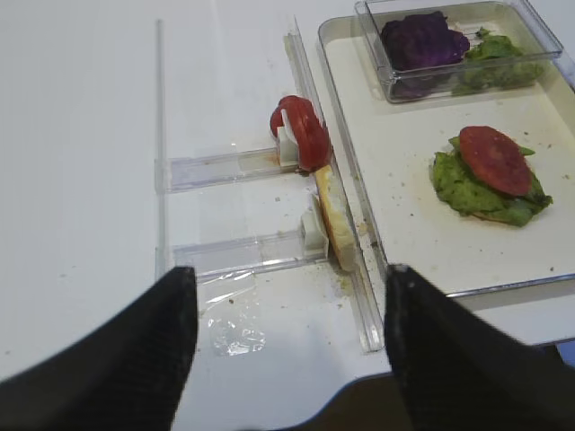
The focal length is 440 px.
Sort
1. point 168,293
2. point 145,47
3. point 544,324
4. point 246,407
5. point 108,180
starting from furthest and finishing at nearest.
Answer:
1. point 145,47
2. point 108,180
3. point 544,324
4. point 246,407
5. point 168,293

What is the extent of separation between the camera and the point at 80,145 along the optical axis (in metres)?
0.478

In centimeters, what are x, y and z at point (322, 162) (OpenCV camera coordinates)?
(3.4, -3.2, 43.2)

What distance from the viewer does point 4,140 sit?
483 millimetres

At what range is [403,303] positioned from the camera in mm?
103

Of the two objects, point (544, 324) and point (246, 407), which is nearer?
point (246, 407)

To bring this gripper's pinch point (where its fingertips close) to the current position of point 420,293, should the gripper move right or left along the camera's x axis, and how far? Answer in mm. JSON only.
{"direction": "right", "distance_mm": 28}

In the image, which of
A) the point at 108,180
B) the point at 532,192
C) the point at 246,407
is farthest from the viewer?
the point at 108,180

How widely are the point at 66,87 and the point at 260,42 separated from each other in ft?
0.788

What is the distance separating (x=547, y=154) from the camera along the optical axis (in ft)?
1.503

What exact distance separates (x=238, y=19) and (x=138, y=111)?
7.68 inches

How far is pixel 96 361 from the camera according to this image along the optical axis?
72mm

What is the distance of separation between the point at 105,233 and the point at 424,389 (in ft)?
1.258

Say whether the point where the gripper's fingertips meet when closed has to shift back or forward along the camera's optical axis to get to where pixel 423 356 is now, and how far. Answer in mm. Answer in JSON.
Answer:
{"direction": "back", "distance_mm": 29}

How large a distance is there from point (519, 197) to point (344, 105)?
0.672 feet

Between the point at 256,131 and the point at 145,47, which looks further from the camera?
the point at 145,47

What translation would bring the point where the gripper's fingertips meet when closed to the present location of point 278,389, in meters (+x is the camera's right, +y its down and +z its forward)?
(-0.009, 0.123, 0.222)

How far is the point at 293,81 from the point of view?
525 mm

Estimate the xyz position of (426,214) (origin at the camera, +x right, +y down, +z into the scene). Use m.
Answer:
(0.132, 0.019, 0.422)

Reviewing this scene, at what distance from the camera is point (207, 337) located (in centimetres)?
36.5

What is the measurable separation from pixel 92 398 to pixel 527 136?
50.5cm

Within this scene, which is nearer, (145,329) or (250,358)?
(145,329)

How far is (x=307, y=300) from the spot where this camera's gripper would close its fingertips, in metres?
0.268

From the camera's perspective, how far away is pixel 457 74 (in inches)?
19.39

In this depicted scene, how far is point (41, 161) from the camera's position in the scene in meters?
0.467

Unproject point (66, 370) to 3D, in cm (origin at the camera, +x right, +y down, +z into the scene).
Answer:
(-3.5, 2.7, 6.9)

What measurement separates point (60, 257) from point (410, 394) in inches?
15.19
